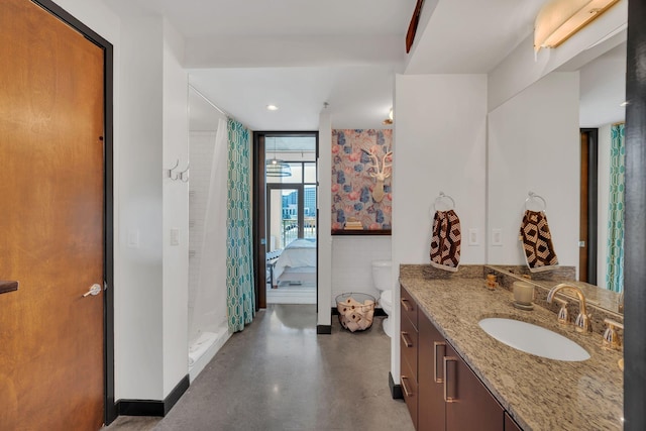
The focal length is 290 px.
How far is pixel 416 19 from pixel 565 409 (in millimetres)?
1839

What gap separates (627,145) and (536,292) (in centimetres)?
141

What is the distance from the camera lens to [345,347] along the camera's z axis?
275 centimetres

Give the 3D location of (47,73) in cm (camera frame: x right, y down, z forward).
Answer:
(-135, -70, 141)

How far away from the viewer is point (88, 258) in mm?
1641

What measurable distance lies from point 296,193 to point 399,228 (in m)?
2.42

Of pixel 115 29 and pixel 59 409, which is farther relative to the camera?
pixel 115 29

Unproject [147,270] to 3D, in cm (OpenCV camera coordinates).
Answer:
(-111, 35, 182)

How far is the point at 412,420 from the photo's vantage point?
1.78m

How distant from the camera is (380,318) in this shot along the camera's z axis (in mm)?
3492

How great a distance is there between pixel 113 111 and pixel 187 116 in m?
0.46

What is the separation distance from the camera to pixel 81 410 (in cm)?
158

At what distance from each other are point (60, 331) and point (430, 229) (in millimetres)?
2225

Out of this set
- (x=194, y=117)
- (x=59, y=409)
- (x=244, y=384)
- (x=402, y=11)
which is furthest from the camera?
(x=194, y=117)

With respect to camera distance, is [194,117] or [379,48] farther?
[194,117]

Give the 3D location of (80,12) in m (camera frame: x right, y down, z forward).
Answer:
(-1.33, -1.11, 1.57)

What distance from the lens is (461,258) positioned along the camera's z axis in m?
2.01

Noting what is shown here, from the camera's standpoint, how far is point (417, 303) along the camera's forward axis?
5.21 ft

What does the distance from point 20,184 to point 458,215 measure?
2.42m

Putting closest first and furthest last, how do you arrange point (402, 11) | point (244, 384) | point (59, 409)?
1. point (59, 409)
2. point (402, 11)
3. point (244, 384)

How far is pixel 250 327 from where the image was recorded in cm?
317

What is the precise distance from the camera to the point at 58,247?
4.79 feet
